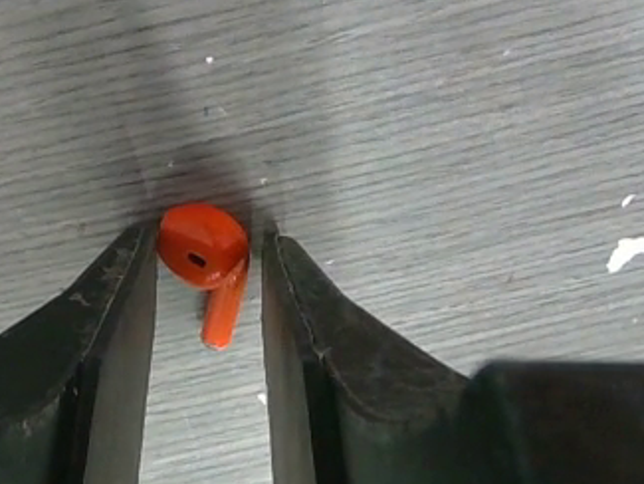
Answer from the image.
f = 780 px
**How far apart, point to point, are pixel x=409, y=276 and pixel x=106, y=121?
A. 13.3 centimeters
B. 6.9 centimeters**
B

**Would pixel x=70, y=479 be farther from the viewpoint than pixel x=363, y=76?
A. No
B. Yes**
A

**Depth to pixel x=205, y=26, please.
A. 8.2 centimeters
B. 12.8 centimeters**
B

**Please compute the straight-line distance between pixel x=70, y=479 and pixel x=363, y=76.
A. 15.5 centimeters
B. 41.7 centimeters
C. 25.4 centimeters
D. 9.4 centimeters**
D

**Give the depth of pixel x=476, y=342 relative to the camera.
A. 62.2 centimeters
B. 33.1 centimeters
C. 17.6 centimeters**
C

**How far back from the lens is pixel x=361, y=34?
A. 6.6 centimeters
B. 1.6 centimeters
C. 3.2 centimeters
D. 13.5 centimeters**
D

